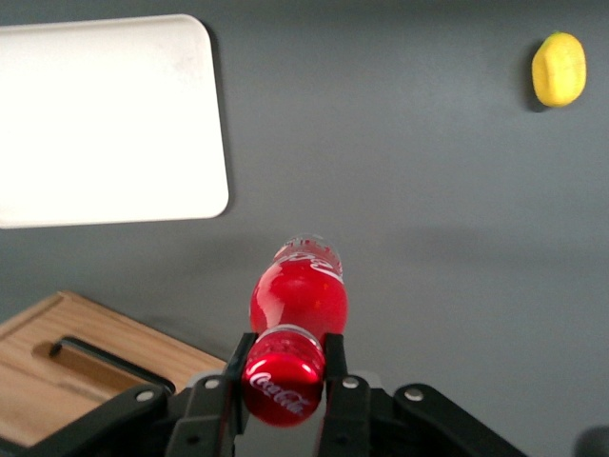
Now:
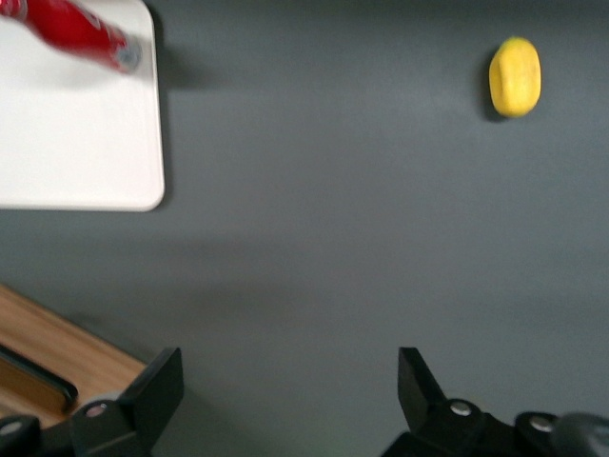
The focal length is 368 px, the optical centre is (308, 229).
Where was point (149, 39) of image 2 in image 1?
[206, 54]
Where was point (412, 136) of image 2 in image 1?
[460, 130]
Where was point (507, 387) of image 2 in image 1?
[551, 353]
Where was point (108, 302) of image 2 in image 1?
[179, 303]
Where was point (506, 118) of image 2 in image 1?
[550, 108]
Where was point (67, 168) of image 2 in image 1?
[134, 182]
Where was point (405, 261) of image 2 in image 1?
[456, 246]
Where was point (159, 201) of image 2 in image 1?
[224, 208]
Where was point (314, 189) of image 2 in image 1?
[369, 186]
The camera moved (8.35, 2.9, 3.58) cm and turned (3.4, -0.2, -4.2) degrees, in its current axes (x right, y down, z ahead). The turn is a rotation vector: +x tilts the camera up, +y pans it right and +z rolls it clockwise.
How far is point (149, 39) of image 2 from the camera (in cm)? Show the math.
Same point in image 1: (206, 54)
Lens distortion: small
Corrected for the turn = (206, 54) rotated by (-3.4, 0.2, 4.2) degrees = (222, 74)
Parallax in x = 222 - 149 = 73 px
Pixels from centre = 222 - 308 = -86 px
Depth = (focal length * move right - pixels from centre * move ahead) / parallax = (368 * 8.35 - (-86) * 3.58) / 73 = (3072.8 - (-307.88)) / 73 = 3380.68 / 73 = 46.3 cm
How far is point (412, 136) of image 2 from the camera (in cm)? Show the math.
Same point in image 1: (460, 130)
Lens distortion: small
Corrected for the turn = (460, 130) rotated by (-3.4, 0.2, 4.2) degrees = (465, 164)
Parallax in x = 465 - 412 = 53 px
Pixels from centre = 465 - 308 = 157 px
Depth = (focal length * move right - pixels from centre * move ahead) / parallax = (368 * 8.35 - 157 * 3.58) / 53 = (3072.8 - 562.06) / 53 = 2510.74 / 53 = 47.4 cm
